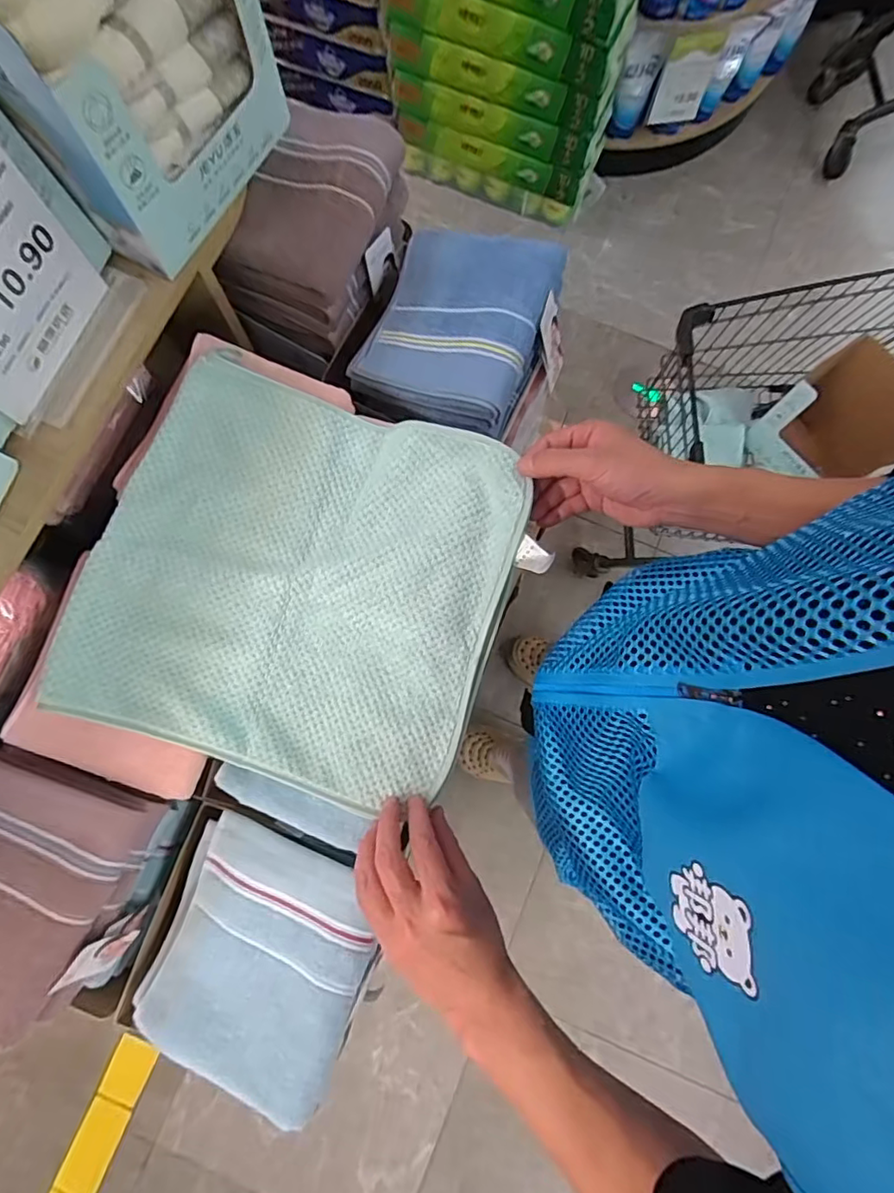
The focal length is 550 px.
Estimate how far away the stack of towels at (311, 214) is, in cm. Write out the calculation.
Opposite edges: (376, 117), (280, 332)
True span ≈ 25.1 cm
Apparent span = √((376 - 280)² + (332 - 117)²) = 235 px
Distance from the camera = focal length × true span / apparent span = 550 × 25.1 / 235 = 58.7 cm
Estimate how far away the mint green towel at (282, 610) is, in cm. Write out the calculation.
Opposite edges: (106, 525), (489, 654)
True span ≈ 35.3 cm
Apparent span = √((489 - 106)² + (654 - 525)²) = 404 px
Distance from the camera = focal length × true span / apparent span = 550 × 35.3 / 404 = 48.1 cm
